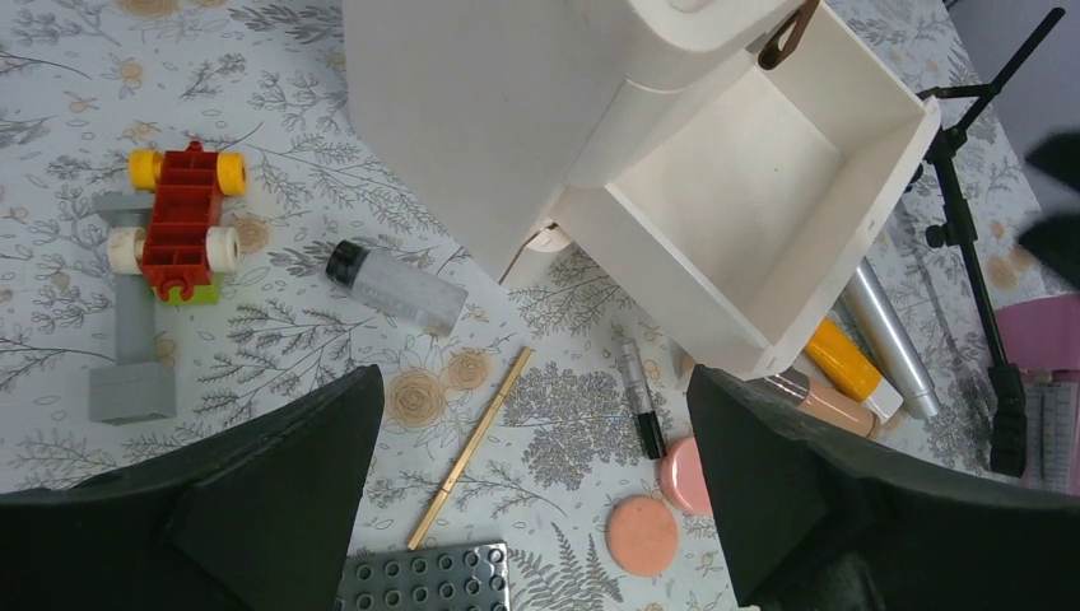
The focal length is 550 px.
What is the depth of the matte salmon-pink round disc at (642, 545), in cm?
36.7
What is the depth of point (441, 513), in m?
0.354
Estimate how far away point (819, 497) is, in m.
0.081
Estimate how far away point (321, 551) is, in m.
0.109
